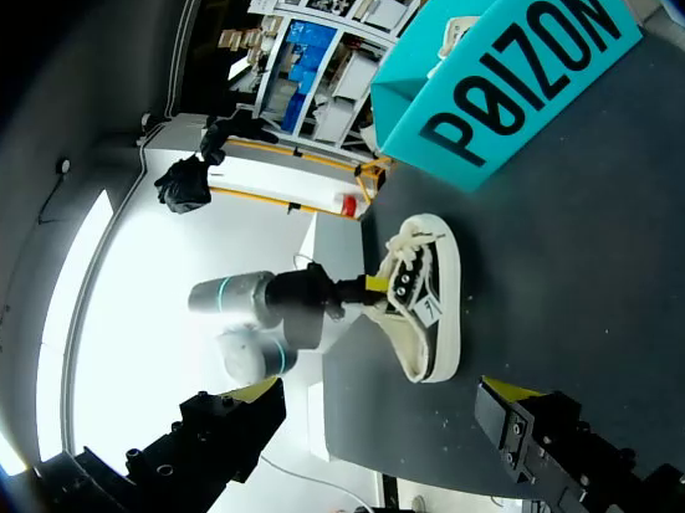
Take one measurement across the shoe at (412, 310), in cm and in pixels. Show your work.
Real span ~ 24.0 cm
Edges: (412, 216), (412, 381)
Span in pixels = 381 - 216 = 165 px
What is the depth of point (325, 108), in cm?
173.9
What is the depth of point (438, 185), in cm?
44.1
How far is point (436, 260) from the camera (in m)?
0.341
